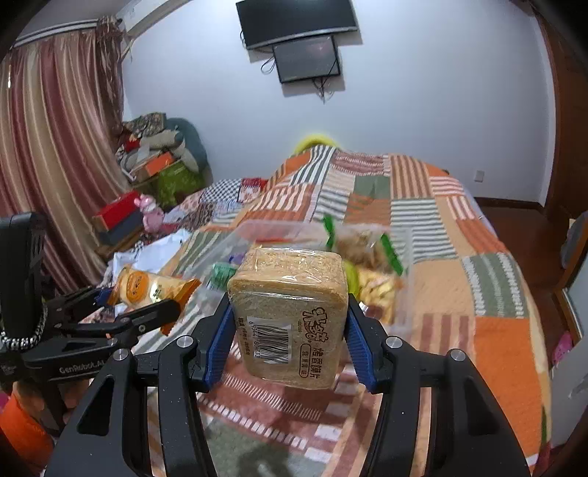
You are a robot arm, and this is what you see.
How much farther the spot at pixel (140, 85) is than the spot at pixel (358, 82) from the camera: 24.1 centimeters.
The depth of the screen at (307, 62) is 104.9 centimeters.
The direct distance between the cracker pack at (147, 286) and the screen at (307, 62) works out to 145.8 centimeters.
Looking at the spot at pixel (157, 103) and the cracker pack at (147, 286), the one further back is the spot at pixel (157, 103).
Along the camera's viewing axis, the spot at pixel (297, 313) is 9.3 centimeters out.
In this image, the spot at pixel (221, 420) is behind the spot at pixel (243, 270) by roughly 5.6 centimeters.
